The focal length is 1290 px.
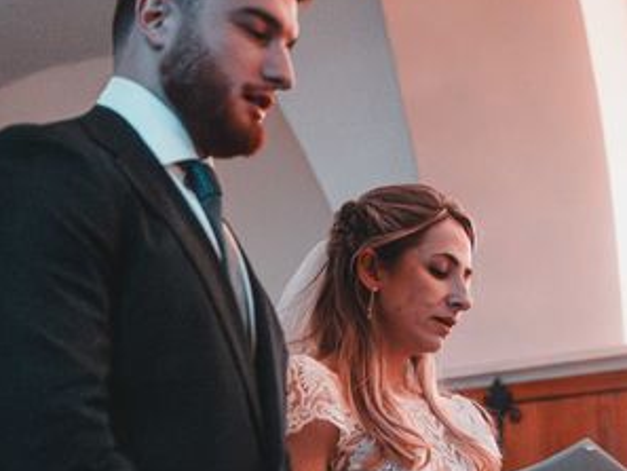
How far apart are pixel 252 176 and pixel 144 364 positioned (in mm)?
4444

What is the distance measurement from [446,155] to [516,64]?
37 centimetres

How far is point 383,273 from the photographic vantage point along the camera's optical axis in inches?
89.3

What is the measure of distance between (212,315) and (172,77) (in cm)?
32

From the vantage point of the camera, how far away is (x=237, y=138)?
4.84ft

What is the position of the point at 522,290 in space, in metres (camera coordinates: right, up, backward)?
(0.69, -0.18, -4.25)

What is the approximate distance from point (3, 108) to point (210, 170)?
5.36m

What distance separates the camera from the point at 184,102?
147 cm

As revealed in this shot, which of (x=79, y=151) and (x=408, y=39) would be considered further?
(x=408, y=39)

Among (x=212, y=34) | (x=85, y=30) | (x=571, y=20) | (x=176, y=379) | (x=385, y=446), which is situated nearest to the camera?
(x=176, y=379)

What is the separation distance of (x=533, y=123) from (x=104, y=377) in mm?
3182

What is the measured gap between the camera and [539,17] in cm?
407

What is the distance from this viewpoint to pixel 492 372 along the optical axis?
13.3 ft

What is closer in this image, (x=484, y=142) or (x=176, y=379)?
(x=176, y=379)

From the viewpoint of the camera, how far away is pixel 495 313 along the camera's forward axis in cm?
426

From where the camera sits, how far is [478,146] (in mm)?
4259

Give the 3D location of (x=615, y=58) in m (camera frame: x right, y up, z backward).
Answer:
(1.00, 0.59, -4.27)

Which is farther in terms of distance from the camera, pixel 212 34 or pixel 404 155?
pixel 404 155

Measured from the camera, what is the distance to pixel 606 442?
12.4 feet

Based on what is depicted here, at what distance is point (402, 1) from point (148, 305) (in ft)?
9.85

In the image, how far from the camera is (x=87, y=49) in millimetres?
6168

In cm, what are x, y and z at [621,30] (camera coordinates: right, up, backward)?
(104, 69, -433)

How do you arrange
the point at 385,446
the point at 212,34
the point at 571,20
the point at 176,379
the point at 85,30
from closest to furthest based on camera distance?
the point at 176,379 < the point at 212,34 < the point at 385,446 < the point at 571,20 < the point at 85,30
